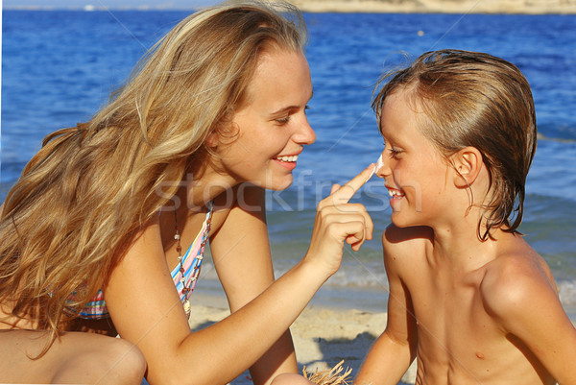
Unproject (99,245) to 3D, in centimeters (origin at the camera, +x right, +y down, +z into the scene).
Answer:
(-66, 18, 222)

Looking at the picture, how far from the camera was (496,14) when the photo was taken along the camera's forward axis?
40.4m

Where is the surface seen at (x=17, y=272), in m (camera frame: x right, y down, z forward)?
(-1.01, 0.30, 2.38)

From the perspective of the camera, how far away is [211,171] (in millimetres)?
2648

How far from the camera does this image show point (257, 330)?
2.19 metres

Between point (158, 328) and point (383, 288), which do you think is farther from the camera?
point (383, 288)

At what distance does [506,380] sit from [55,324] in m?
1.65

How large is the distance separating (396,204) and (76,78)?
12.3m

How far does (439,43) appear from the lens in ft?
63.7

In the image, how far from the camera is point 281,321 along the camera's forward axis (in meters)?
2.19

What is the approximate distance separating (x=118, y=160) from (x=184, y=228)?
1.89 feet

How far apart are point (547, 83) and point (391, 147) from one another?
11.0 metres

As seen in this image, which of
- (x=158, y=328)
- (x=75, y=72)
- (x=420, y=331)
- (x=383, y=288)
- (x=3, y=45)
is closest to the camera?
(x=158, y=328)

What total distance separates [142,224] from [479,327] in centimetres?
130

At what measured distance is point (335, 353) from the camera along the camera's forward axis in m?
3.67

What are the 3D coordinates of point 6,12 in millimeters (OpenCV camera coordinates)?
(-24244, -15529, 54875)

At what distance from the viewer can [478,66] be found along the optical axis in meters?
2.35

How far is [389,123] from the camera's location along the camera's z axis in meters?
2.48

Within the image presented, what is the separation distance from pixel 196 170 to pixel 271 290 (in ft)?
2.30

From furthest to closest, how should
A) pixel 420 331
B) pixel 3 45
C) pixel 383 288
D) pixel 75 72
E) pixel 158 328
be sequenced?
pixel 3 45
pixel 75 72
pixel 383 288
pixel 420 331
pixel 158 328

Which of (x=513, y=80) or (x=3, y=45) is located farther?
(x=3, y=45)

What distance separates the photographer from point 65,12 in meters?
61.9

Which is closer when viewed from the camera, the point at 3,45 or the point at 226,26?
the point at 226,26
